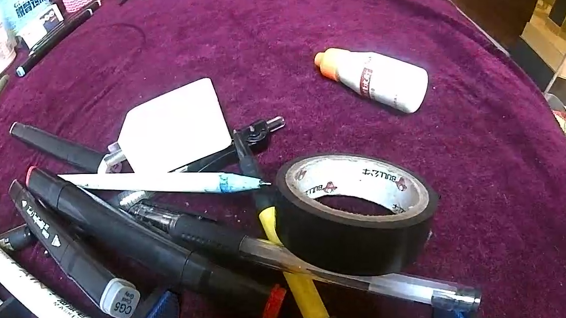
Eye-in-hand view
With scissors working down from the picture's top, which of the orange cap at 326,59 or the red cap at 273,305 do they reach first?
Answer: The orange cap.
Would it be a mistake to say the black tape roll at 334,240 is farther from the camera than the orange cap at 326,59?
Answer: Yes.
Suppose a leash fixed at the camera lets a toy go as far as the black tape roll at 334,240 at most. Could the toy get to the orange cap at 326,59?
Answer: No.
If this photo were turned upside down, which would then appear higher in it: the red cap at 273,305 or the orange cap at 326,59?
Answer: The red cap.
